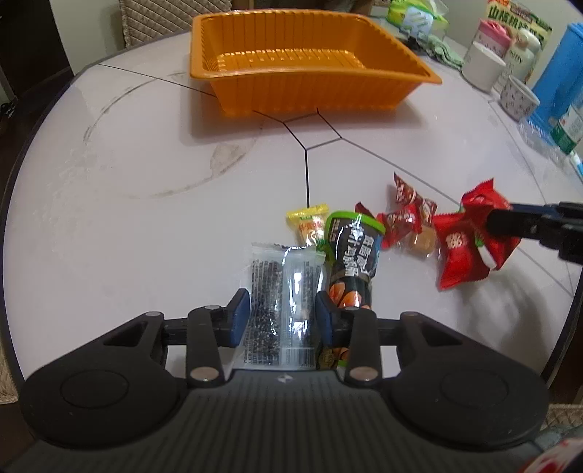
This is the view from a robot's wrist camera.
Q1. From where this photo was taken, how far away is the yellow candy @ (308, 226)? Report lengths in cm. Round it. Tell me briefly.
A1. Roughly 20 cm from the viewpoint.

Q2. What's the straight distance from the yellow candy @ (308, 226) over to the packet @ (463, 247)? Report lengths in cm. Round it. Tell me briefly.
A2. Around 13 cm.

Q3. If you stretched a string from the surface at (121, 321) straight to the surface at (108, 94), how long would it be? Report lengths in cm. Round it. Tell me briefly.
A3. The distance is about 31 cm.

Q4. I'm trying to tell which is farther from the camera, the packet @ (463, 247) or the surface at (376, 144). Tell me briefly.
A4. The farther one is the surface at (376, 144).

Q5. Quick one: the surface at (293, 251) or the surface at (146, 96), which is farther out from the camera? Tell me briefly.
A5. The more distant is the surface at (146, 96).

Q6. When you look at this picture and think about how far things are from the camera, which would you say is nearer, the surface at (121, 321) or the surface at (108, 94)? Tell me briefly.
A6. Closer: the surface at (121, 321)

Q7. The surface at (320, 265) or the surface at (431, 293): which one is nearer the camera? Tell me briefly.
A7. Should be the surface at (320, 265).

